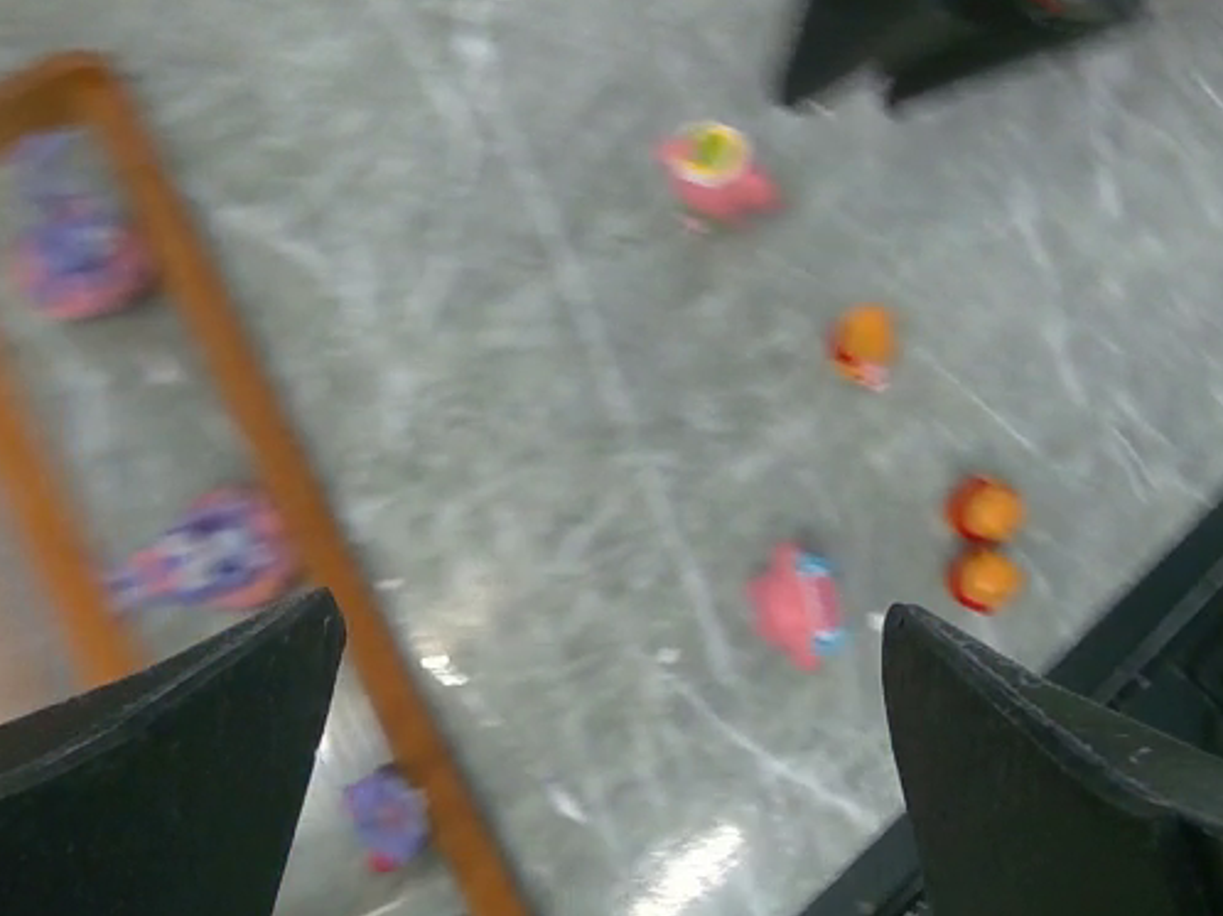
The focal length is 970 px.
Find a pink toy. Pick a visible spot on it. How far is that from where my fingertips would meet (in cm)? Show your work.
Where the fingertips would meet: at (606, 619), depth ≈ 14.9 cm
Pink toy: at (723, 185), depth ≈ 44.0 cm
Ahead = object depth - fingertip depth = 44.0 - 14.9 = 29.1 cm
Right of the fingertips ≈ 4.2 cm
Down from the fingertips ≈ -16.4 cm
Straight-line distance = sqrt(ahead^2 + right^2 + down^2) = sqrt(29.1^2 + 4.2^2 + (-16.4)^2) = 33.7 cm
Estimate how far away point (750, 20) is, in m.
0.504
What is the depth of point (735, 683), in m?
0.476
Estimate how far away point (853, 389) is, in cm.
48.7
